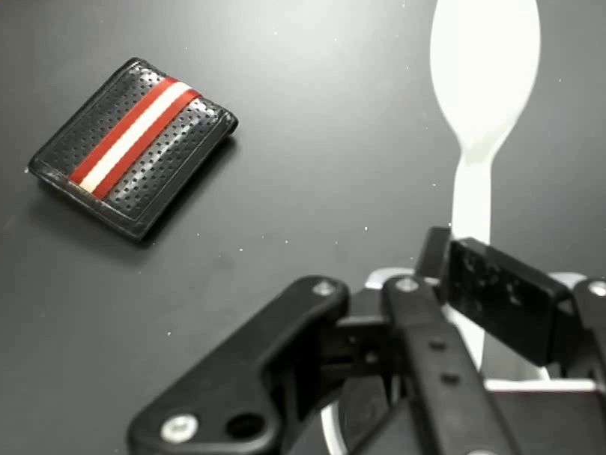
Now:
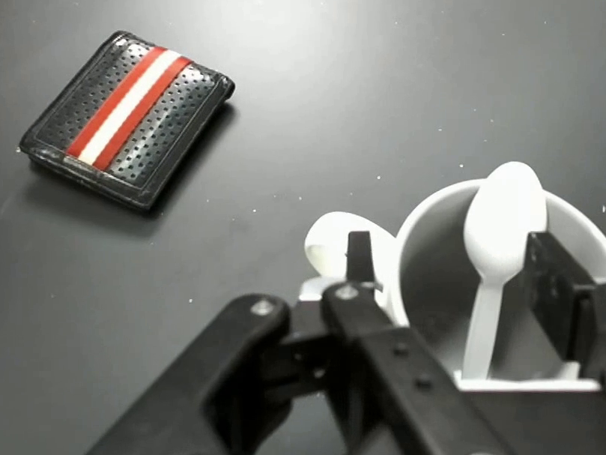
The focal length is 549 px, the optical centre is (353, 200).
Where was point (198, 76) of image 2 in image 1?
[202, 111]
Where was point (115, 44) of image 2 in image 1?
[128, 72]
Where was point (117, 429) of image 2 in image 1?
on the gripper
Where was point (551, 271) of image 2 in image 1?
on the gripper
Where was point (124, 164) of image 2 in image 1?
[122, 194]
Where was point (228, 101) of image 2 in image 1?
[230, 135]
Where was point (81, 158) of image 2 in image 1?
[82, 185]
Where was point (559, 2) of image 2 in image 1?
[579, 58]
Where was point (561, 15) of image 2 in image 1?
[578, 72]
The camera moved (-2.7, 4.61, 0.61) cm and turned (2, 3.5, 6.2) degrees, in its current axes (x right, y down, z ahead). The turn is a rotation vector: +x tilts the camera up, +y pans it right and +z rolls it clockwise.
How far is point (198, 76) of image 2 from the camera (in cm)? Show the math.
Same point in image 1: (202, 111)
Lens distortion: small
Corrected for the turn = (202, 111) rotated by (-2, -3.5, -6.2) degrees = (158, 148)
Disparity in y = 148 - 76 = 72 px
Pixels from centre = 148 - 200 = -52 px
Depth = (focal length * move down - pixels from centre * move ahead) / disparity = (549 * 4.61 - (-52) * 0.61) / 72 = (2530.89 - (-31.72)) / 72 = 2562.61 / 72 = 35.6 cm
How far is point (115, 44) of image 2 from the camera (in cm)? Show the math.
Same point in image 1: (128, 72)
Lens distortion: small
Corrected for the turn = (128, 72) rotated by (-2, -3.5, -6.2) degrees = (78, 116)
Disparity in y = 116 - 44 = 72 px
Pixels from centre = 116 - 200 = -84 px
Depth = (focal length * move down - pixels from centre * move ahead) / disparity = (549 * 4.61 - (-84) * 0.61) / 72 = (2530.89 - (-51.24)) / 72 = 2582.13 / 72 = 35.9 cm
